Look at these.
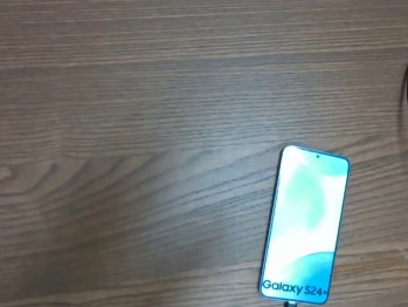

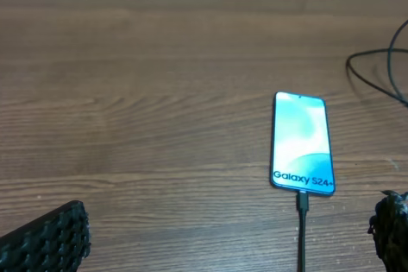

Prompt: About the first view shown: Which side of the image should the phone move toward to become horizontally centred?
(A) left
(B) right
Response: (A)

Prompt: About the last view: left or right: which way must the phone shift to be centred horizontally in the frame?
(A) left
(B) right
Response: (A)

